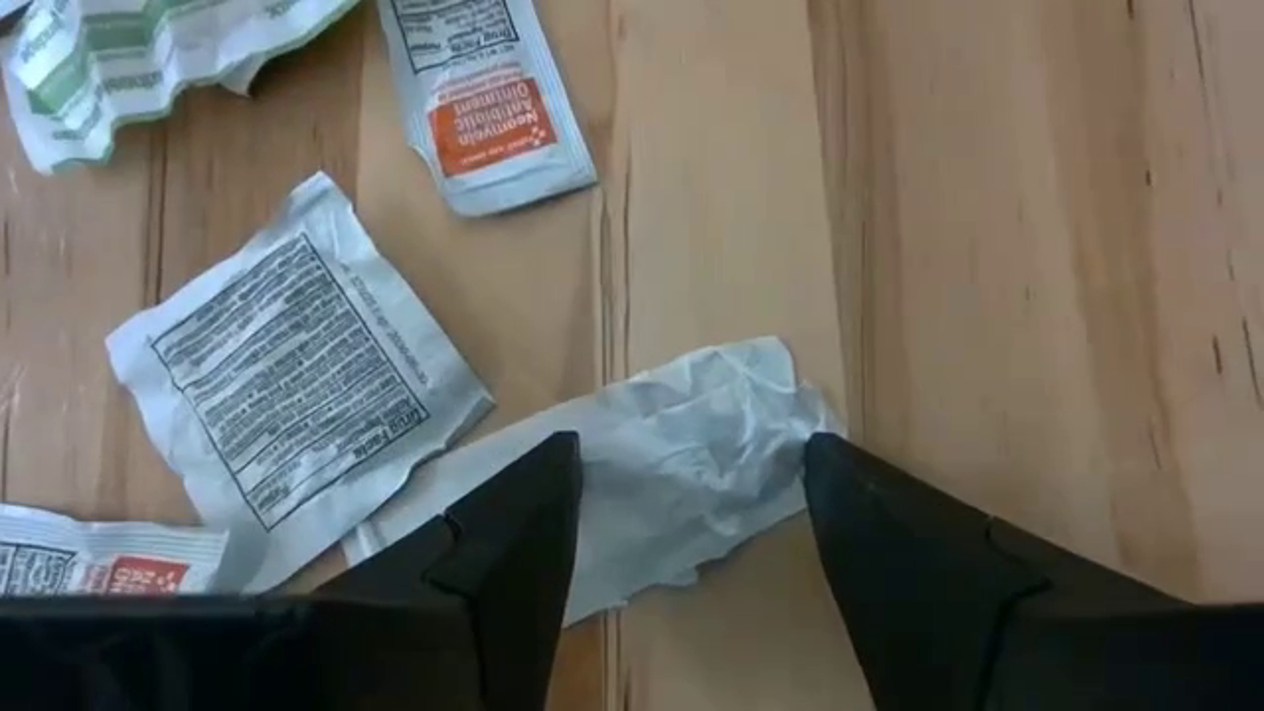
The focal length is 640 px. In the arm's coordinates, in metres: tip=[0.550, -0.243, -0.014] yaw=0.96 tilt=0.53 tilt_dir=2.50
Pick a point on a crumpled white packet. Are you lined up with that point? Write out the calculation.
Crumpled white packet: at (682, 465)
Spot straight below the gripper: (696, 473)
Offset right in the picture ≈ -0.003 m
Offset up in the picture ≈ 0.001 m
Picture right, in the arm's axes = (cos(yaw), sin(yaw)) = (cos(0.96), sin(0.96)) = (0.574, 0.819)
Picture up, in the arm's axes = (-sin(yaw), cos(yaw)) = (-0.819, 0.574)
Move = offset right × picture right + offset up × picture up = -0.003 × (0.574, 0.819) + 0.001 × (-0.819, 0.574) = (-0.003, -0.002) m
New position = tip + move = (0.550, -0.243) + (-0.003, -0.002) = (0.547, -0.245) m
Length of the move = √((-0.003)² + (-0.002)²) = 0.004 m
Lined up (within 0.02 m)? 0.004 < 0.02, so yes
